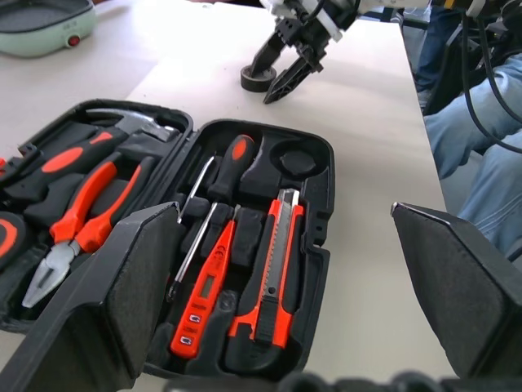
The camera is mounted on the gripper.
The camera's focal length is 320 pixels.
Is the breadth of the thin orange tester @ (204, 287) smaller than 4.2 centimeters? Yes.
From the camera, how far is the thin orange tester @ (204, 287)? 22.1 centimeters.
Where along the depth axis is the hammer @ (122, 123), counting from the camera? 33.8 centimeters.
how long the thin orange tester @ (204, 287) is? 10.5 centimeters.
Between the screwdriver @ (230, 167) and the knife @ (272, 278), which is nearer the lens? The knife.
